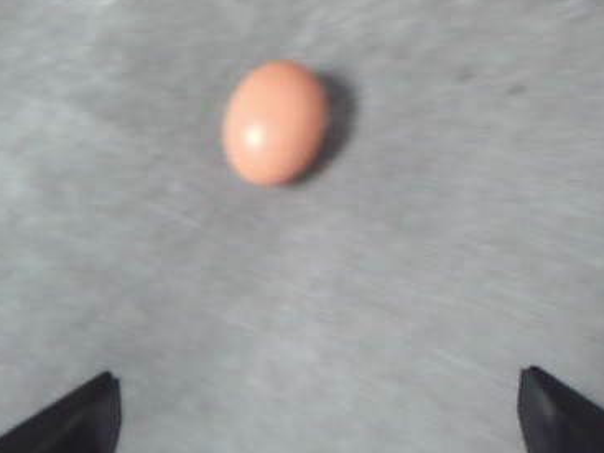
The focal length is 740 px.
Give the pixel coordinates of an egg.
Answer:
[275, 122]
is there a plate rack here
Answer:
no
